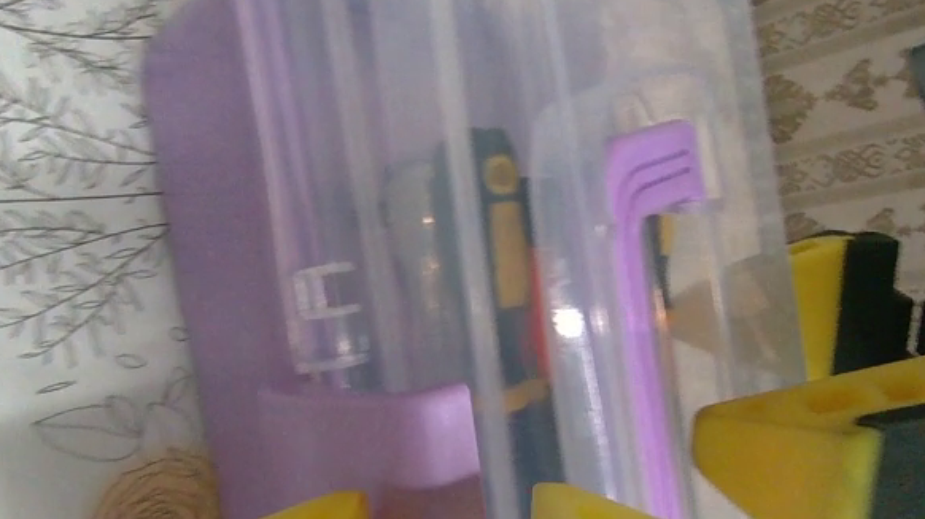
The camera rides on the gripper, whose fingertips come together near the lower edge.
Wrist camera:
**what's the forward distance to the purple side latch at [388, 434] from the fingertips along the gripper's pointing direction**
approximately 0.9 cm

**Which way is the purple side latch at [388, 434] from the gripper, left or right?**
left

